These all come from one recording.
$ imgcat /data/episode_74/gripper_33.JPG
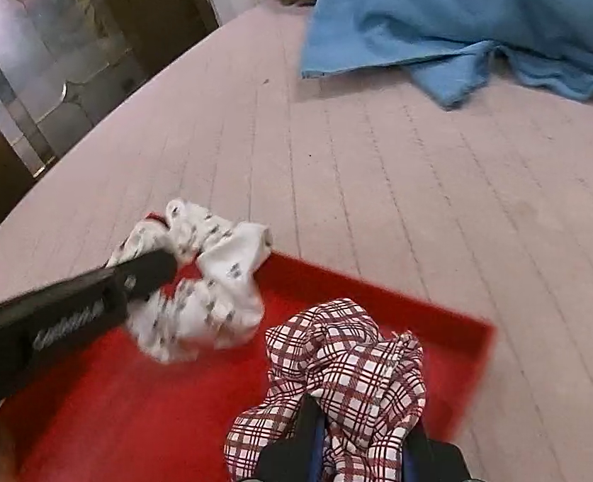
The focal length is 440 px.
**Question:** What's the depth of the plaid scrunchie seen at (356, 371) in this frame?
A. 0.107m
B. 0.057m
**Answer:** A. 0.107m

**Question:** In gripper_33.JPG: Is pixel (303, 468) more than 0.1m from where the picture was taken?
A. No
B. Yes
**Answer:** A. No

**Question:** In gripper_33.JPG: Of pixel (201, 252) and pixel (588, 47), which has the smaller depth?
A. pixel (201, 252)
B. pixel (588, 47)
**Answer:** A. pixel (201, 252)

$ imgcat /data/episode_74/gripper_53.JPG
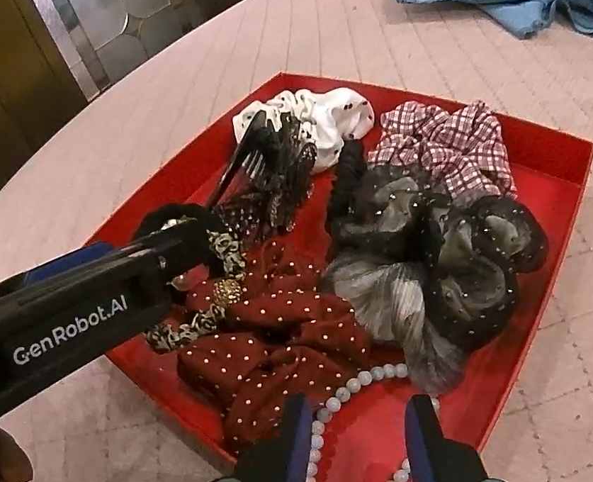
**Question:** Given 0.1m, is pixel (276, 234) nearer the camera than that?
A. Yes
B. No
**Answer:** B. No

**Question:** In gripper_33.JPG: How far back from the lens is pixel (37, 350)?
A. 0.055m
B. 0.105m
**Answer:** B. 0.105m

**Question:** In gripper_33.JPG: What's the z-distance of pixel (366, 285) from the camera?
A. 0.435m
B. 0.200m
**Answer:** B. 0.200m

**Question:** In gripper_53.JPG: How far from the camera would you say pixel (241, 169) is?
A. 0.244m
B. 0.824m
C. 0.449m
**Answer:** A. 0.244m

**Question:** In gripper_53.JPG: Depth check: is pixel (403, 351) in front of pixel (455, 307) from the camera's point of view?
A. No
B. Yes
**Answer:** A. No

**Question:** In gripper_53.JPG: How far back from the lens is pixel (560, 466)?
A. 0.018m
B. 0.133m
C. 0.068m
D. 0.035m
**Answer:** B. 0.133m

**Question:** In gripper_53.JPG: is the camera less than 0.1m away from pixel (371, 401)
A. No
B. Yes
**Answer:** A. No

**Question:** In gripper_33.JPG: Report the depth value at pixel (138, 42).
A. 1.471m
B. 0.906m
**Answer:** B. 0.906m

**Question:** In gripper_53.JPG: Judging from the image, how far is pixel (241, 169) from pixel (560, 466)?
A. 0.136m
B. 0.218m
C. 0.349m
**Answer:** B. 0.218m

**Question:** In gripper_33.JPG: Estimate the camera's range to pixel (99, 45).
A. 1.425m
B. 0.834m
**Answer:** B. 0.834m

